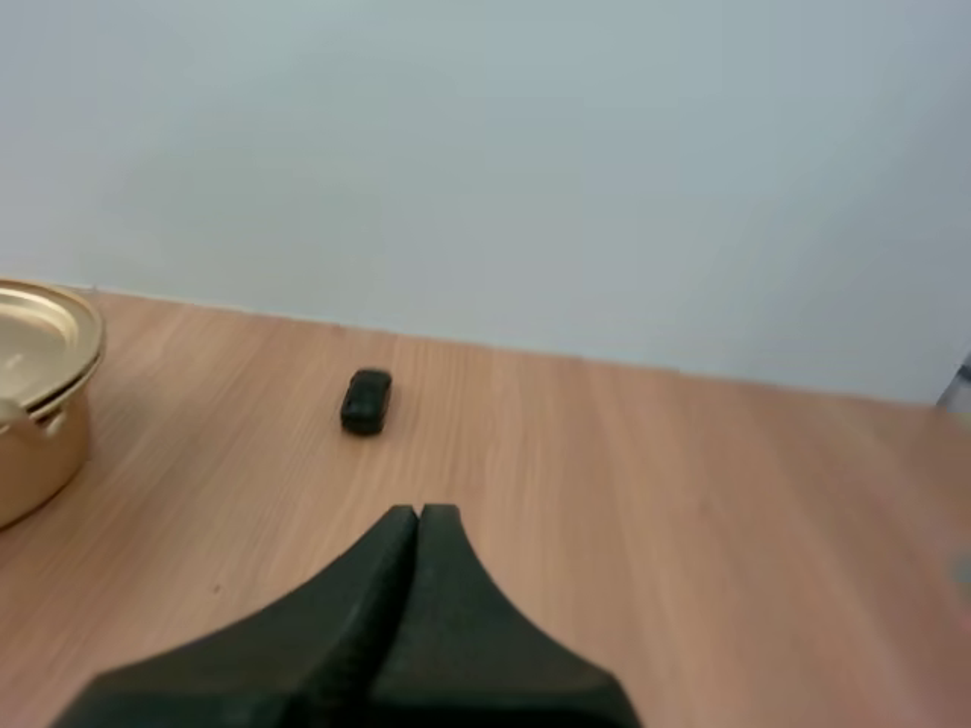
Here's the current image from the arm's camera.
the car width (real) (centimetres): 3
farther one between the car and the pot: car
